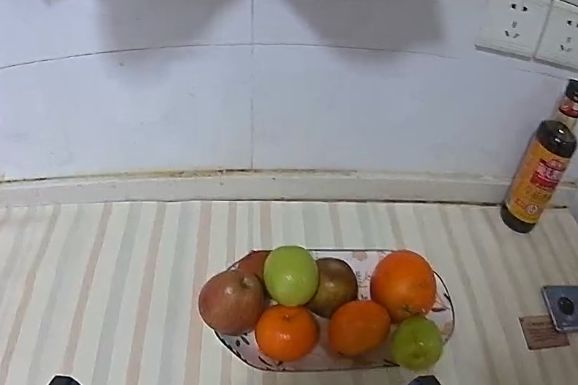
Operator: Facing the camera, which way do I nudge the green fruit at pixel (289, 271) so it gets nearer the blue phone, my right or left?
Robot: Left.
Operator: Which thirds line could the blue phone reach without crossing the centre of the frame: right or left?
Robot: Right.
